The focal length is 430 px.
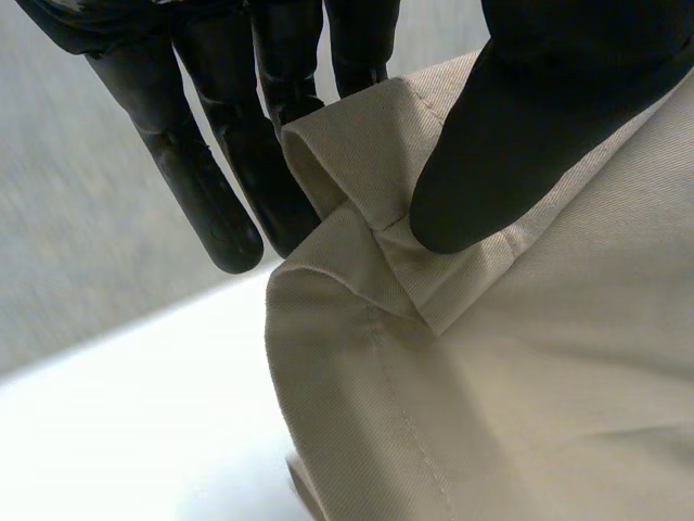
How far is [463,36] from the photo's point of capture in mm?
799

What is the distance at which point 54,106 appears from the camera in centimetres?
53.6

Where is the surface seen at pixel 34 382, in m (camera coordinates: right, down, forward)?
(-0.417, 0.157, 0.560)

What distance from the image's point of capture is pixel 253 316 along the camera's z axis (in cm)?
59.1

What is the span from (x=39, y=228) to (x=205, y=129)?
0.855 ft

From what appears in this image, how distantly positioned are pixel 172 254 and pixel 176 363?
19.9 cm

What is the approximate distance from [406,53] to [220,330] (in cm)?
56.7

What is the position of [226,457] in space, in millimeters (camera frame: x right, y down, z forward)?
(-106, 168, 368)

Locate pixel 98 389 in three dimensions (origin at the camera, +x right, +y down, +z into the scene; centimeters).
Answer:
(-30.1, 15.0, 50.8)

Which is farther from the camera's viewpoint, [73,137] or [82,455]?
[73,137]

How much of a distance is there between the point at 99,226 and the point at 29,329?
0.173 m

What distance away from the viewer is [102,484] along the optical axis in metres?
0.367

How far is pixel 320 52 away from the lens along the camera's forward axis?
0.678m

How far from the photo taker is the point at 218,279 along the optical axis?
2.299ft

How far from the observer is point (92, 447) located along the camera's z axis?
415mm

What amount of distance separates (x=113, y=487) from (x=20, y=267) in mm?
366

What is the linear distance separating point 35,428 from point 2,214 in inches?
10.79

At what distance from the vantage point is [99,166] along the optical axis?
577 mm

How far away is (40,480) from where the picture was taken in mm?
390
